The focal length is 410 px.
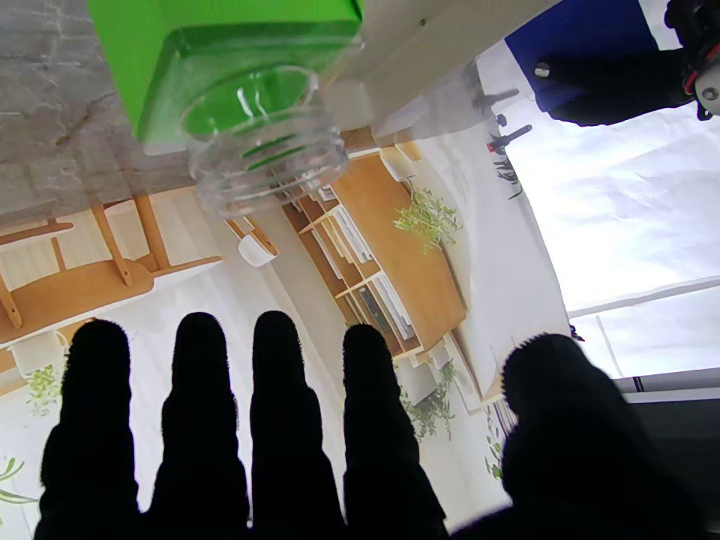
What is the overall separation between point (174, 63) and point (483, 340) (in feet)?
2.431

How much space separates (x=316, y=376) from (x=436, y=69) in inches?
14.65

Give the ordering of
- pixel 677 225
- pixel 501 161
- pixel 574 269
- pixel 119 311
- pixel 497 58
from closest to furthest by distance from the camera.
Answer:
pixel 119 311 < pixel 497 58 < pixel 501 161 < pixel 677 225 < pixel 574 269

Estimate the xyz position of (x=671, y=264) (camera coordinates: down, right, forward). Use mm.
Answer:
(-18, 1049, 1541)

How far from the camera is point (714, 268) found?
1.492m

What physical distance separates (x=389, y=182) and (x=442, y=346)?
0.308 meters

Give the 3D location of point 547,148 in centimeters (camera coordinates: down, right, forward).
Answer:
(-44.7, 68.0, 161.8)

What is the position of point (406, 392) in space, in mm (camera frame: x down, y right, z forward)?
(176, 65, 600)

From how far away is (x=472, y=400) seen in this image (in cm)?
71.8

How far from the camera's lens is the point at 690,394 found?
10.185 ft

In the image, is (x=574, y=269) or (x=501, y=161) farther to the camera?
(x=574, y=269)

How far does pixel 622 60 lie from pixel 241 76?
505 mm

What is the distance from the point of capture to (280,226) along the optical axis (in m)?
0.599

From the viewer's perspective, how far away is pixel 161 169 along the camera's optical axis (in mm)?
437

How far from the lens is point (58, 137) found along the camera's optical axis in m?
0.282

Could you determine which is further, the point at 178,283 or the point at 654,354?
the point at 654,354

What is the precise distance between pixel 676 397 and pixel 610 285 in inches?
84.08

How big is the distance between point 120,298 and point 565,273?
1646 mm

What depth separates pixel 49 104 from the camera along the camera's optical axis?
24.1cm

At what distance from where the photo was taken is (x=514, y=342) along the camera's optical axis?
2.692ft

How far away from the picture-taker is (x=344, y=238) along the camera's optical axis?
2.151 ft

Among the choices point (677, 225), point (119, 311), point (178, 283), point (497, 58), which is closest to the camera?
point (119, 311)

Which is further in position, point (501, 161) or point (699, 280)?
point (699, 280)
